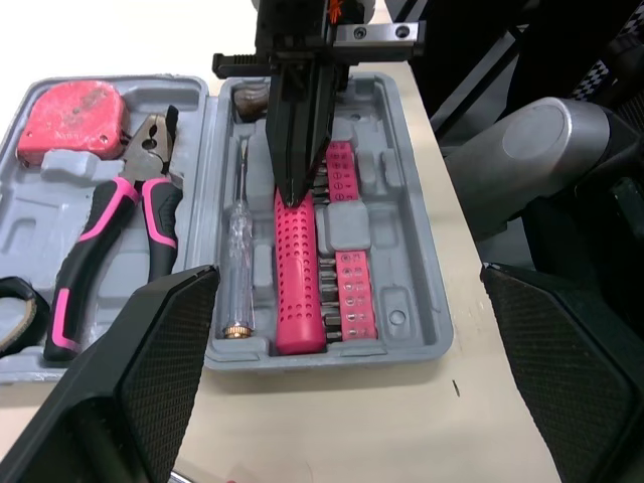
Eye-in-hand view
which nearer the spot at pixel (249,105) vs the spot at pixel (187,304) = spot at pixel (187,304)
camera depth of the spot at pixel (311,26) (centimeters) = 17.2
the spot at pixel (593,385) depth (from camera) (centimeters) = 6.3
dist the spot at pixel (205,134) to the spot at pixel (187,304) (centimeters) = 18.9
camera depth of the spot at pixel (304,252) (centimeters) = 20.1
true distance the spot at pixel (311,26) to the spot at pixel (593,385) (centimeters) = 16.8
the spot at pixel (73,224) camera range (centimeters) = 21.4
estimated depth of the spot at pixel (205,134) (centimeters) = 24.5
